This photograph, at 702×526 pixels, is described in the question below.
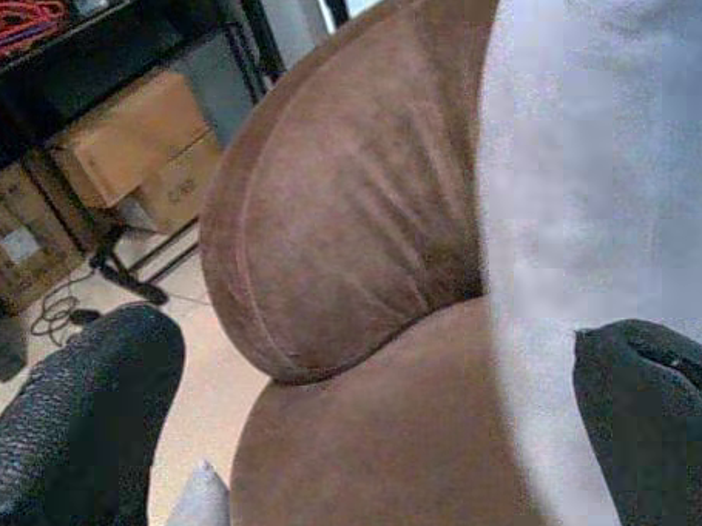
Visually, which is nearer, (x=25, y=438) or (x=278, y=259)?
(x=25, y=438)

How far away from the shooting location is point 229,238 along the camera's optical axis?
69.1 cm

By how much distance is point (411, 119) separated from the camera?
0.708 meters

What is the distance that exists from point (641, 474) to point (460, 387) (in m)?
0.587

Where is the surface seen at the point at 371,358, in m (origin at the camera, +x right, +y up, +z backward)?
(0.024, -0.116, -0.750)

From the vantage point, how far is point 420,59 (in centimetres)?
70.4

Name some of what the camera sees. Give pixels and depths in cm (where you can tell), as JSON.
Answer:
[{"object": "sofa", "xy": [332, 232], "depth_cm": 70.9}, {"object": "hanging pillow", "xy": [625, 201]}]

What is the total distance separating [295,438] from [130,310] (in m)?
0.611

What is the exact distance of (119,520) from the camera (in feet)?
0.231

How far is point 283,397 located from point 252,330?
0.097 meters

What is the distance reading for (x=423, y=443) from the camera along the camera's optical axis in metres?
0.607

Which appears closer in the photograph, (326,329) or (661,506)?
(661,506)

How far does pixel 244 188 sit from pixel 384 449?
0.315 meters

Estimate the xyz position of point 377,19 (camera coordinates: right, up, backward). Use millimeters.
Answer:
(30, 278, -733)

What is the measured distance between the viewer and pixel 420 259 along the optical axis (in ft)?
2.481

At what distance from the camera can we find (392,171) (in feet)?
2.348

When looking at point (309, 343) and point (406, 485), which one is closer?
point (406, 485)

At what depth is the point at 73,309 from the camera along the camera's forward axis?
1.897m
